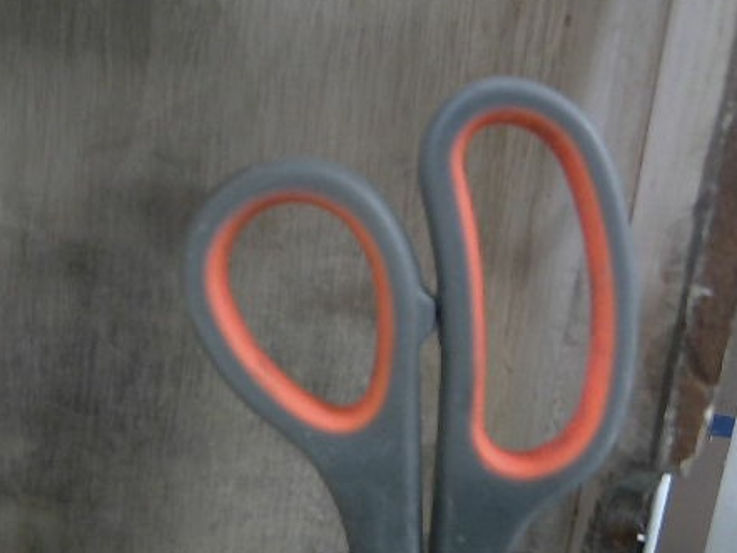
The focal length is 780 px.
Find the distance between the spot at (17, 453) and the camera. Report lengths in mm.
197 mm.

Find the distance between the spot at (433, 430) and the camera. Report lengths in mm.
188 mm.

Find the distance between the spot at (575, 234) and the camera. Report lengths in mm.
179 mm.

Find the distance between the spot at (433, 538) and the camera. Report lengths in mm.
141 mm.

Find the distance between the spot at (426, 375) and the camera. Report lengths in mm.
190 mm.

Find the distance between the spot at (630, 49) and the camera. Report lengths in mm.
164 mm.

